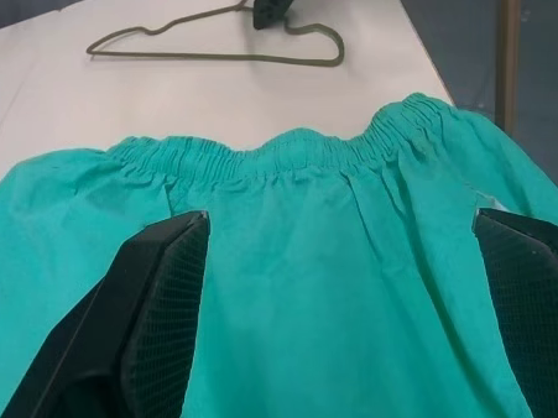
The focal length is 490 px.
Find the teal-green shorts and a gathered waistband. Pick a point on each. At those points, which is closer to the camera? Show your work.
Teal-green shorts: at (350, 359), depth ≈ 20.5 cm
Gathered waistband: at (197, 158), depth ≈ 29.4 cm
Comparison: 20.5 < 29.4
Answer: teal-green shorts
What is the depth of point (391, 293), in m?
0.221
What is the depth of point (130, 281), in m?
0.072
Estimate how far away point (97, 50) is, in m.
0.497
